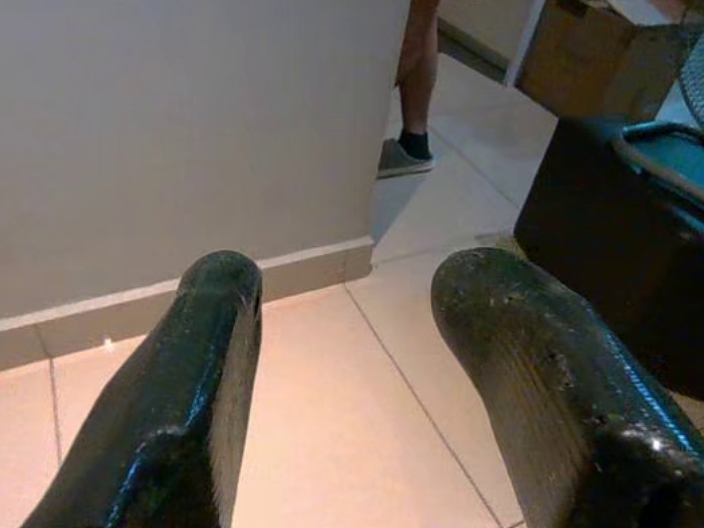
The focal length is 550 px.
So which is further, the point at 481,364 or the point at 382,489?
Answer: the point at 382,489
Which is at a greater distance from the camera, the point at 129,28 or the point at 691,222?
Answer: the point at 691,222
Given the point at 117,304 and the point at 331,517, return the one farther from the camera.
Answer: the point at 117,304
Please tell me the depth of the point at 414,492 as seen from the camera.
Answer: about 77.2 cm
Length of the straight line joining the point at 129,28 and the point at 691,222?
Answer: about 78.8 cm
